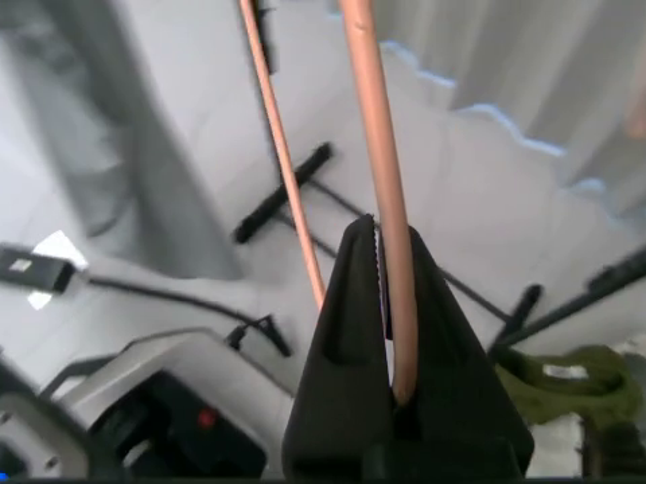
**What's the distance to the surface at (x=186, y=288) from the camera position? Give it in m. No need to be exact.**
Close to 1.19 metres.

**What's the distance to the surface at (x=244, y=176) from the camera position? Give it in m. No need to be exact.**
Close to 1.33 metres.

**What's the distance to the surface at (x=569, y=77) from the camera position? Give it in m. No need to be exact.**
Close to 1.10 metres.

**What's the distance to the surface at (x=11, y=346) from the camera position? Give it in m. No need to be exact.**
Close to 1.13 metres.

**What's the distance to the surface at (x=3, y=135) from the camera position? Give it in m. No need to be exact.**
Close to 1.39 metres.

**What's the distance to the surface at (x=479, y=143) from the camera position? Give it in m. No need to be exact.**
Close to 1.36 metres.

